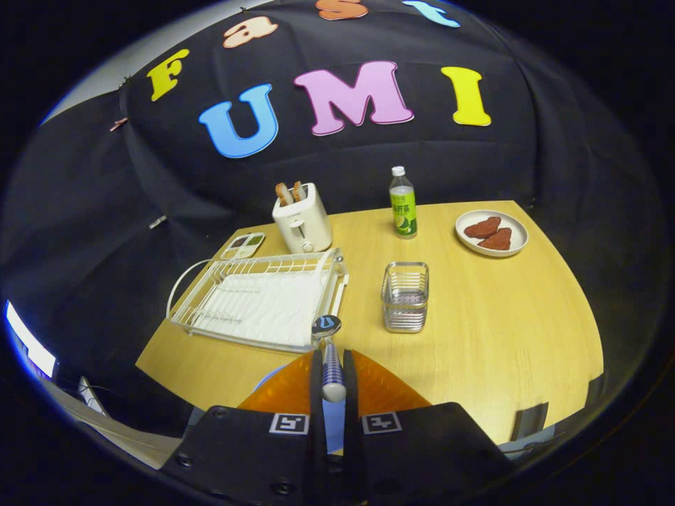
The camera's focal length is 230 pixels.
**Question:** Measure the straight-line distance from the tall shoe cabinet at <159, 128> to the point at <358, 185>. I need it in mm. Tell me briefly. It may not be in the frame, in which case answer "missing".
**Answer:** missing

**Question:** What's the camera depth reading for the cream toaster in mm? Tell me briefly. It may not be in the frame, in which case answer "missing".
**Answer:** 556 mm, roughly.

